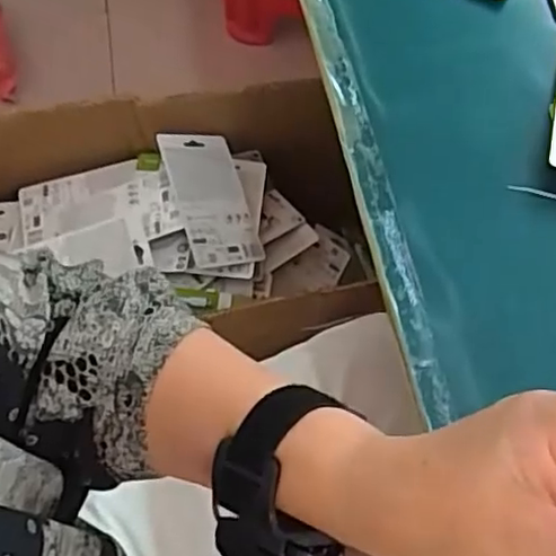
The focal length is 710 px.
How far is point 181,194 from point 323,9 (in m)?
0.363

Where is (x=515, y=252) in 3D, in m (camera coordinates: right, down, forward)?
(0.161, -0.017, 0.460)

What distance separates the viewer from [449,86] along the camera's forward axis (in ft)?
1.705

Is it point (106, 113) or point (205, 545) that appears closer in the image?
point (205, 545)

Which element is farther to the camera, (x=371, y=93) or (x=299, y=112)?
(x=299, y=112)

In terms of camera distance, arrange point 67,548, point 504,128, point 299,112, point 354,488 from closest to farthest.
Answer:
1. point 354,488
2. point 67,548
3. point 504,128
4. point 299,112

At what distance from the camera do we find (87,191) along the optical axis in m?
0.965

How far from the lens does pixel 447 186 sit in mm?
486

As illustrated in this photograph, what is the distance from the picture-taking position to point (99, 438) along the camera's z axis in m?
0.359

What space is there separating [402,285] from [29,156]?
25.82 inches

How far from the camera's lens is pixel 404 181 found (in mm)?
496

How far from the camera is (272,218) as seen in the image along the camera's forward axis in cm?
97.9

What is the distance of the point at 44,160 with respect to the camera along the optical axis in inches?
37.55

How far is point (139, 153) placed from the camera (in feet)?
3.175

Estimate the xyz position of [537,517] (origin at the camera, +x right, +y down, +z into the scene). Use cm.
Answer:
(8.4, 7.7, 22.4)

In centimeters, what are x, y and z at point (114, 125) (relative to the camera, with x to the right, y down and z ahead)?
(-20.2, -19.3, 91.3)

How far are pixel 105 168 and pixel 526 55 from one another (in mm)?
621

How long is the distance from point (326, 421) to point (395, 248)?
0.643 feet

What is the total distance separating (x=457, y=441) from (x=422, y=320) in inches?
7.47

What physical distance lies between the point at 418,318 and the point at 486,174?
12.4cm

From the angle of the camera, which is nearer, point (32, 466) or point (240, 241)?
point (32, 466)

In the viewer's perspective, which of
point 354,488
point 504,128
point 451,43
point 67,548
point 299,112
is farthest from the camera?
point 299,112

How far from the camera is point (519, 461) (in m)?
0.231
